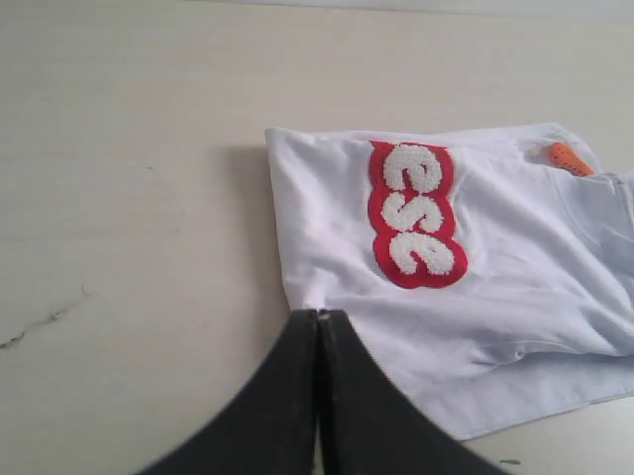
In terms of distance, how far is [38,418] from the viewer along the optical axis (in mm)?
264

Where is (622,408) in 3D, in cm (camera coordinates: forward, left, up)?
(34.0, -21.3, -13.3)

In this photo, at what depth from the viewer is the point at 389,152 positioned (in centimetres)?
38.2

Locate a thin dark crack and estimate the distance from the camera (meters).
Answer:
[52, 318], 0.296 meters

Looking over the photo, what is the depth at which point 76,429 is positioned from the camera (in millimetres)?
264

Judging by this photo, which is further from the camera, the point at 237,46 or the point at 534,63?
the point at 534,63

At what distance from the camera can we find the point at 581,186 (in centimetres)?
42.5

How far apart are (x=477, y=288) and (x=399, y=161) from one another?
11.1 centimetres

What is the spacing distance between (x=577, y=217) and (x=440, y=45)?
0.862ft

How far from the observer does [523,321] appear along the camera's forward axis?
1.051ft

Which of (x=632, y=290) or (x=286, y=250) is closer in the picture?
(x=286, y=250)

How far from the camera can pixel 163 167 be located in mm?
381

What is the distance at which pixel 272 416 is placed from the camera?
0.072 meters

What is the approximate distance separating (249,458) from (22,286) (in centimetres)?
29.8

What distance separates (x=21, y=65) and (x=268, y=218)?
0.250 m

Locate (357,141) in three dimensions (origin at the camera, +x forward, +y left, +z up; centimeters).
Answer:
(39.2, -3.4, 6.0)

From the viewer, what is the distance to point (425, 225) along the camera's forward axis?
373 millimetres

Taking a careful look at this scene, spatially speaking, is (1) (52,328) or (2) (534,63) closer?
(1) (52,328)
